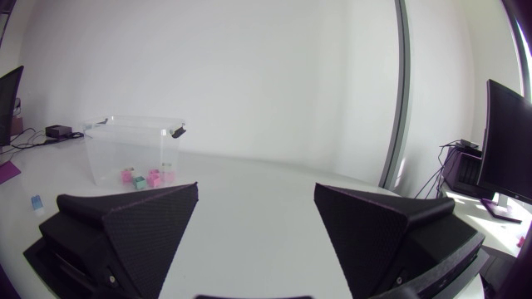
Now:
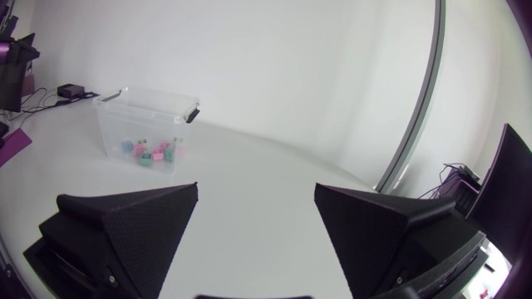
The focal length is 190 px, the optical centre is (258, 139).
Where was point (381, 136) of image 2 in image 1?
[371, 135]
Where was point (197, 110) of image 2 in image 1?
[183, 130]
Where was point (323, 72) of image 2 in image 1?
[302, 83]
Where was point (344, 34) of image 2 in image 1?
[315, 43]
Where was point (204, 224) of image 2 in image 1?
[203, 240]
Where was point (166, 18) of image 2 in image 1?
[146, 52]
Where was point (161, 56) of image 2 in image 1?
[144, 90]
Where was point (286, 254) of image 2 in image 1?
[301, 258]
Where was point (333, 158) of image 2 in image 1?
[329, 167]
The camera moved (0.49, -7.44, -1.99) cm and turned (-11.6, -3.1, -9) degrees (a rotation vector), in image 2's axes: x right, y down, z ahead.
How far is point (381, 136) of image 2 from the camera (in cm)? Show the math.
Match in image 1: (371, 135)
Lens distortion: too large to triangulate
Depth by eye ≈ 79.1 cm
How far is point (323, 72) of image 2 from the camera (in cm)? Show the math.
Match in image 1: (302, 83)
Lens distortion: too large to triangulate
Depth by eye ≈ 70.9 cm
